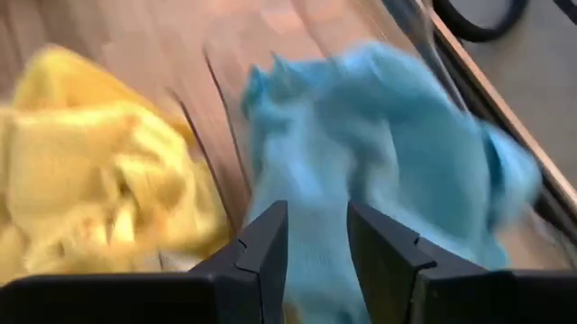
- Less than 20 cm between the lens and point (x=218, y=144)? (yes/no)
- No
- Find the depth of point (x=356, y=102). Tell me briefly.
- By my estimate, point (x=356, y=102) is 20.3 cm from the camera.
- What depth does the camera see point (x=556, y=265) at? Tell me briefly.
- From the lens, point (x=556, y=265) is about 26.4 cm away.
